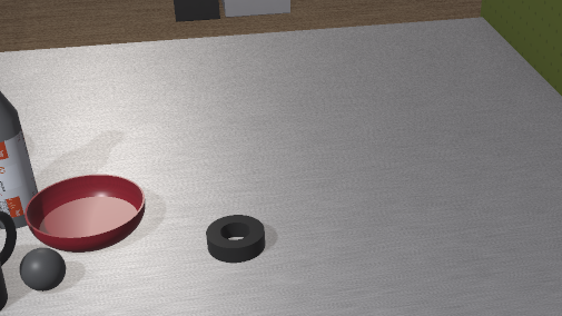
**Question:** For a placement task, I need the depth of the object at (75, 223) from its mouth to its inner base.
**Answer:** About 0.024 m

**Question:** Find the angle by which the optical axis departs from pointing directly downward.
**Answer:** About 60 deg

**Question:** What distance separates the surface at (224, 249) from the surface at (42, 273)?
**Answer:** About 0.176 m

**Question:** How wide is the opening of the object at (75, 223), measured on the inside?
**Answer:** About 0.121 m

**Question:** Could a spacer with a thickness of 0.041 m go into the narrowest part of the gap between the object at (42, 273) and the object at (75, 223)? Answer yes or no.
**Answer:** No

